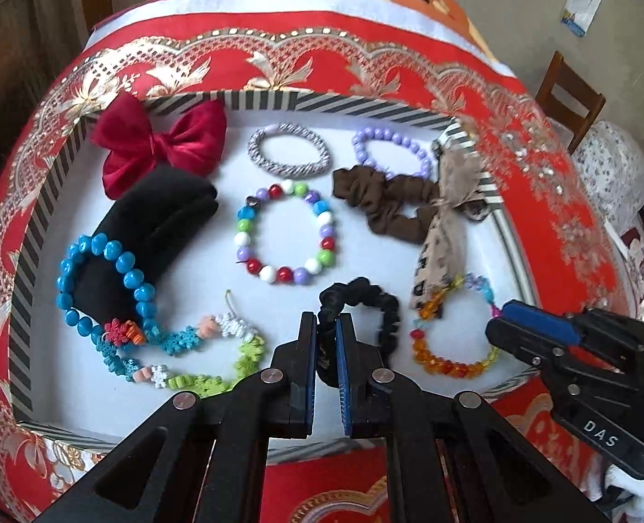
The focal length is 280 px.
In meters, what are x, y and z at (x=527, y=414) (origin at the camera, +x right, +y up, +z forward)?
(0.162, -0.122, 0.155)

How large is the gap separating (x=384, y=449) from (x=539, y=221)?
281 millimetres

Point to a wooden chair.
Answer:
(570, 98)

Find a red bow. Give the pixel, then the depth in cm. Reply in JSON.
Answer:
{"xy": [158, 144], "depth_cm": 15.9}

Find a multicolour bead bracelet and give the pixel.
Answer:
(286,235)

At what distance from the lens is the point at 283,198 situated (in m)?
0.18

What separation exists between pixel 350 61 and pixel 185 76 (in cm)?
17.8

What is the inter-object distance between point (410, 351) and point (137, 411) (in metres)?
0.16

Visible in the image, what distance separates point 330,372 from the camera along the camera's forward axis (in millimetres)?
123

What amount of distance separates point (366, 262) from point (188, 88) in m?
0.24

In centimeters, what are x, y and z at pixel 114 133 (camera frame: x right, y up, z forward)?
(-14.9, 9.0, 14.6)

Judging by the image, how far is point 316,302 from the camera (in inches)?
6.34

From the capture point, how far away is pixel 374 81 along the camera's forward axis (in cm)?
26.8

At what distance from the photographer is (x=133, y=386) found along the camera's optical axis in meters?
0.12

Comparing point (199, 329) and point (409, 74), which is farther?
point (409, 74)

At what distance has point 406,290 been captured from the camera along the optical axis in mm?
175

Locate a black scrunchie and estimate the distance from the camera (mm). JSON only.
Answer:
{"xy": [373, 308], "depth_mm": 166}

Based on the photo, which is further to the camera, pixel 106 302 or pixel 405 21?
pixel 405 21

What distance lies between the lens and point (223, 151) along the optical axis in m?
0.19

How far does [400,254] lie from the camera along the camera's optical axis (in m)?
0.18

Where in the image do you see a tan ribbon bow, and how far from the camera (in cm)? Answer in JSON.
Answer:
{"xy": [447, 231], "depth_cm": 16.6}

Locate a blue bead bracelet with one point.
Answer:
(99, 286)

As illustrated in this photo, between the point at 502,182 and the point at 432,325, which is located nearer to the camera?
the point at 432,325
